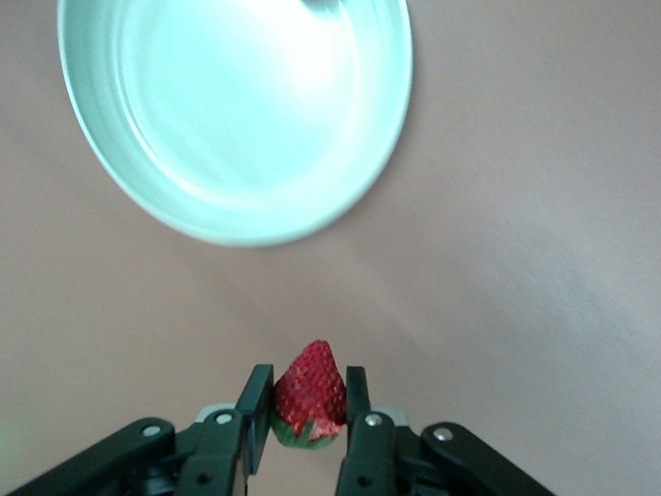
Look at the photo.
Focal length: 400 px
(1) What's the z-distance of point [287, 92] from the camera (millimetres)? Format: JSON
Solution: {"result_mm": 233}
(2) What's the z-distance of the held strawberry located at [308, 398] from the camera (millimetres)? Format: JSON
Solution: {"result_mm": 147}
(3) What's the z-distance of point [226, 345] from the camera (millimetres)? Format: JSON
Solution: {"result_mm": 303}
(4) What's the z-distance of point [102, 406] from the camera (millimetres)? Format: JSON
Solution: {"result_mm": 343}
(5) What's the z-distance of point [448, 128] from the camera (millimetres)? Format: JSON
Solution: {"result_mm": 232}
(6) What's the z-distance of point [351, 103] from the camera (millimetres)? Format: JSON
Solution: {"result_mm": 228}
